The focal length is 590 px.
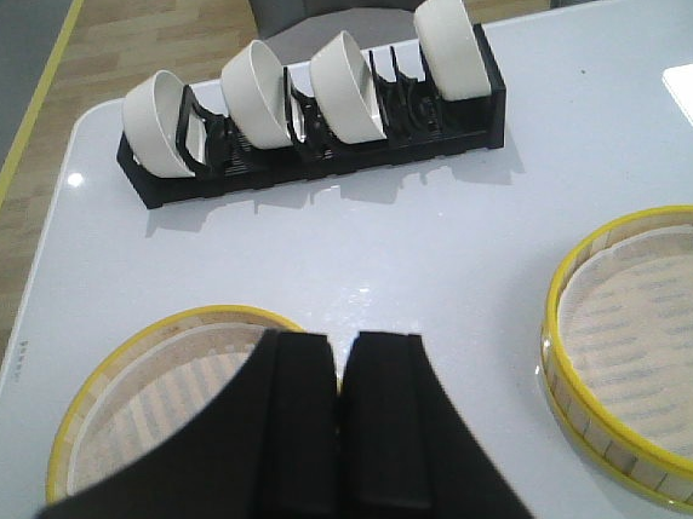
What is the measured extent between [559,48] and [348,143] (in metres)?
0.301

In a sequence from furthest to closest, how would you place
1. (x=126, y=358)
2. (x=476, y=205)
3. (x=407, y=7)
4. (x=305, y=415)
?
(x=407, y=7) > (x=476, y=205) > (x=126, y=358) > (x=305, y=415)

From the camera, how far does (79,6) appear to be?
2.891 meters

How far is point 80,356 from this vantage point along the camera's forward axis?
1.876 ft

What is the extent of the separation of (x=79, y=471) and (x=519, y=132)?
52.9cm

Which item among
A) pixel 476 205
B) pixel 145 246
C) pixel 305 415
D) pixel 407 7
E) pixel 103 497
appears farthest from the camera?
pixel 407 7

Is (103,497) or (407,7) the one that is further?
(407,7)

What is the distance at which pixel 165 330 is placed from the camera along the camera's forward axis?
0.504 m

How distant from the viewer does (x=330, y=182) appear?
65.4 centimetres

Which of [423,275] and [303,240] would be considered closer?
[423,275]

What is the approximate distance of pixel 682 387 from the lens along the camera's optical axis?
424 mm

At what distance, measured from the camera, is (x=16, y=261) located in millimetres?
1851

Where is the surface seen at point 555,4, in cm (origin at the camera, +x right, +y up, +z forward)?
(29.2, 35.7, 82.9)

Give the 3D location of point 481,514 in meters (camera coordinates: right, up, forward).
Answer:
(0.016, -0.030, 0.071)

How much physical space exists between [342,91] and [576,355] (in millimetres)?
320

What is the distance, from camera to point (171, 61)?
7.973ft

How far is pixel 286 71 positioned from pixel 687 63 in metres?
0.451

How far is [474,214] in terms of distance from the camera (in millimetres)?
593

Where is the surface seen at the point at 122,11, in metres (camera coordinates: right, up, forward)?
(-1.054, 1.171, 2.780)

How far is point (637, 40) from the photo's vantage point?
70.6cm

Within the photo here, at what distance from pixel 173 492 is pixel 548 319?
403 mm

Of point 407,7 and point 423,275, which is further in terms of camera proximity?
point 407,7

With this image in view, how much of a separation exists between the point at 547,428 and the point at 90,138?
64.1 cm
